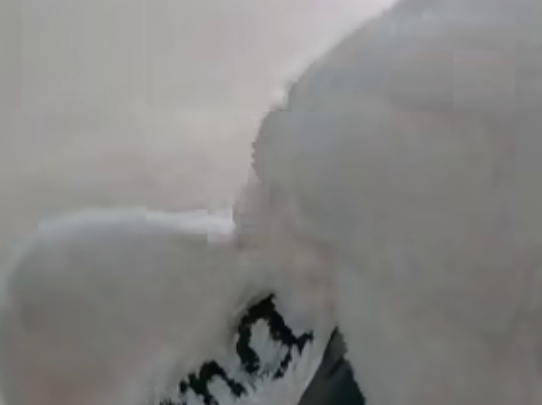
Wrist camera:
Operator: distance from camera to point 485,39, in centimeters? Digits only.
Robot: 5.9
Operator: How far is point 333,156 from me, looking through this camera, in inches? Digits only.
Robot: 2.5
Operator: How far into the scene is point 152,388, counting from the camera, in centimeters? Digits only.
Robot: 12.2
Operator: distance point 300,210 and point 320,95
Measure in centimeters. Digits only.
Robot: 1.1
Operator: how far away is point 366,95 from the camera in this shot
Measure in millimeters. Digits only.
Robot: 64
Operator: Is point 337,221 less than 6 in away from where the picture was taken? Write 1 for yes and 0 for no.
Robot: 1
